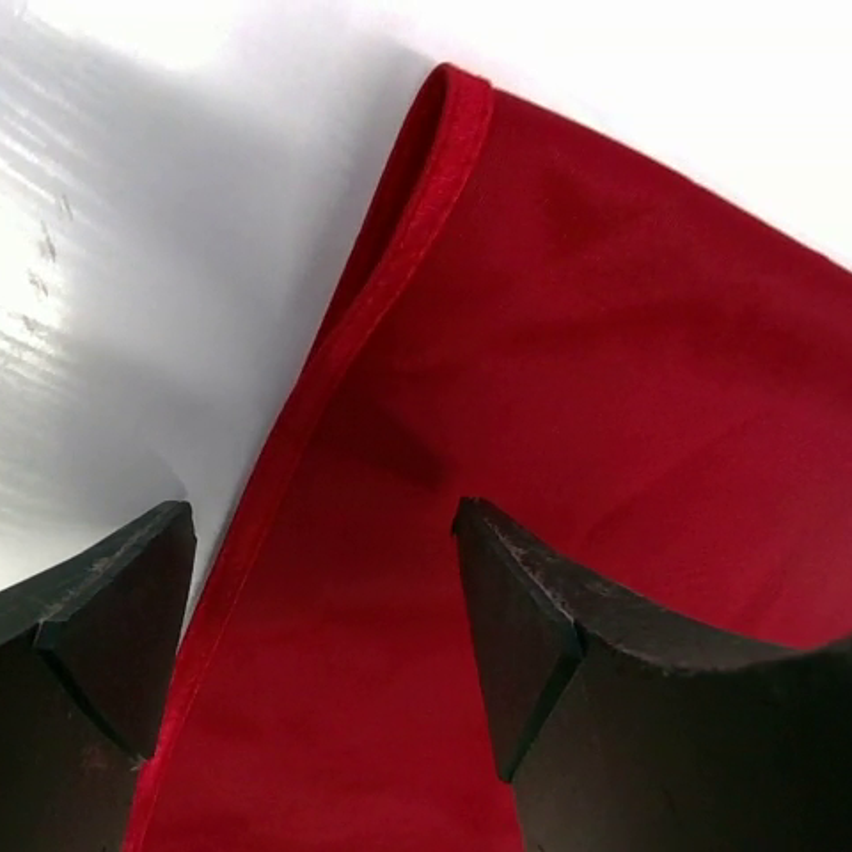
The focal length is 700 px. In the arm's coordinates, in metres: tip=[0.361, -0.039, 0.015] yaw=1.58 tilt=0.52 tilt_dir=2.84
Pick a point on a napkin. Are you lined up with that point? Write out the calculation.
Napkin: pixel (631, 391)
Spot straight below the gripper: (320, 498)
Offset right in the image: about 0.073 m
Offset up in the image: about 0.019 m
Image right, in the arm's axes = (cos(yaw), sin(yaw)) = (cos(1.58), sin(1.58)) = (-0.009, 1.000)
Image up, in the arm's axes = (-sin(yaw), cos(yaw)) = (-1.000, -0.009)
Move = offset right * image right + offset up * image up = 0.073 * (-0.009, 1.000) + 0.019 * (-1.000, -0.009) = (-0.020, 0.073) m
New position = tip + move = (0.361, -0.039) + (-0.020, 0.073) = (0.341, 0.034) m
Length of the move = sqrt((-0.020)^2 + 0.073^2) = 0.076 m
Lined up (within 0.02 m)? 0.076 >= 0.02, so no
